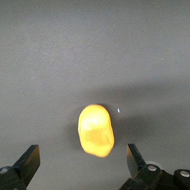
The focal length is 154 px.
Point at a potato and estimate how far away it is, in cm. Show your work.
Position in the image: (95, 130)
Edge pixels: (90, 105), (100, 157)
Span in the image = √((100 - 90)² + (157 - 105)²) = 53 px
True span ≈ 9.2 cm
Depth = focal length · true span / span in the image = 154 · 9.2 / 53 = 26.7 cm
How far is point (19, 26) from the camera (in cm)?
26.7
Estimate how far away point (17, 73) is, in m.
0.280
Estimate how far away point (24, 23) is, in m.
0.266
